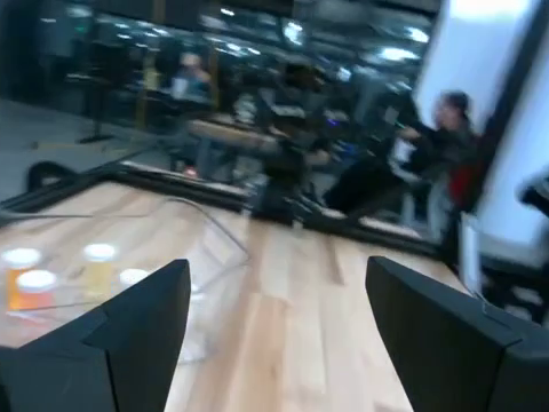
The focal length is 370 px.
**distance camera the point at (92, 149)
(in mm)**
3509 millimetres.

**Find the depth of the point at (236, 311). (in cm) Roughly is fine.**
44 centimetres.

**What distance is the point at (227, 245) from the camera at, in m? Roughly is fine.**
0.61 metres.

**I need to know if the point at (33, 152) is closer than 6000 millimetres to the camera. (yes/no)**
Yes.

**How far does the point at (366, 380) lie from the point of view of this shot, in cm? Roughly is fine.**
38 centimetres.

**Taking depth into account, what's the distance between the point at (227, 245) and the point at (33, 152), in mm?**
3389 millimetres.

